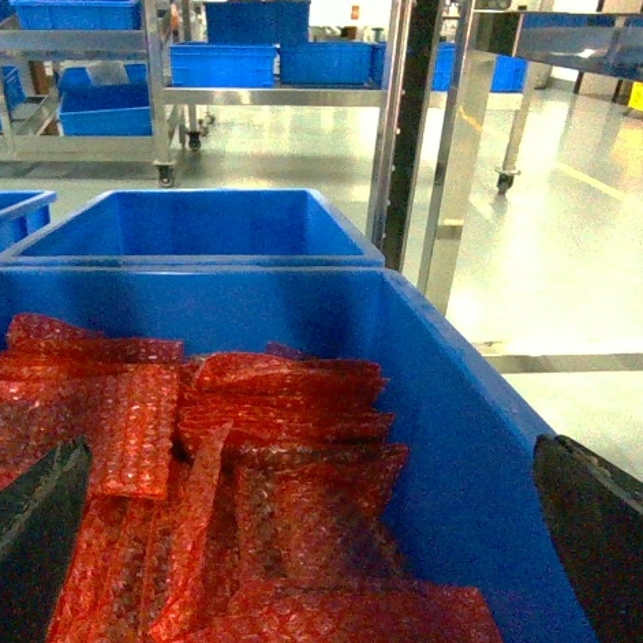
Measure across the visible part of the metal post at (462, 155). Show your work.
Real span ≈ 4.6 cm
Edge pixels: (439, 152), (476, 158)
Span in pixels = √((476 − 439)² + (158 − 152)²) = 37 px
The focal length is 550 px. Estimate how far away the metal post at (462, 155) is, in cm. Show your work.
Distance from the camera = focal length × real span ÷ span in pixels = 550 × 4.6 ÷ 37 = 68.4 cm
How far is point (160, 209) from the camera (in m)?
0.889
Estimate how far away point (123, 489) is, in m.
0.301
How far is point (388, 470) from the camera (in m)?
0.353
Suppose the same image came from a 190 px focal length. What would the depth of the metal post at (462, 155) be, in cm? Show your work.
Distance from the camera = focal length × real span ÷ span in pixels = 190 × 4.6 ÷ 37 = 23.6 cm
